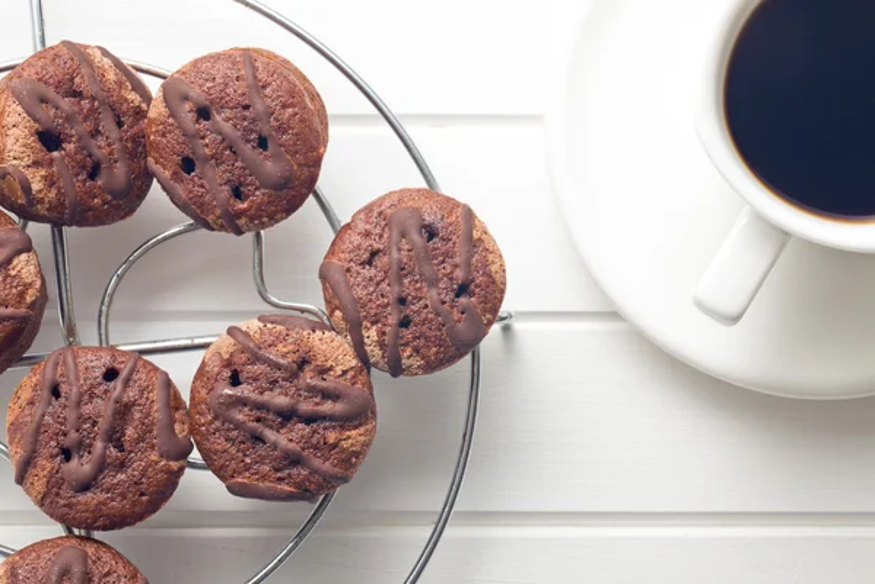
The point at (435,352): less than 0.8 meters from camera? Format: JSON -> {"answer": true}
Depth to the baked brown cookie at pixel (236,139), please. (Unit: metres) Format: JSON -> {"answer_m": 0.373}
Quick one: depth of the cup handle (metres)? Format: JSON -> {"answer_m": 0.352}
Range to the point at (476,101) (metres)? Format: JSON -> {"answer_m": 0.420}
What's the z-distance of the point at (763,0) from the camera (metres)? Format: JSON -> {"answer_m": 0.360}
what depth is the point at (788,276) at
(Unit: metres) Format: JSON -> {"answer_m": 0.396}
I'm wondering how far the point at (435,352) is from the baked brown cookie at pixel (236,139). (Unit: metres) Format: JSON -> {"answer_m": 0.074}
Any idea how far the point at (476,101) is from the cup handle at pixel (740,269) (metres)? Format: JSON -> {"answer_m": 0.104}
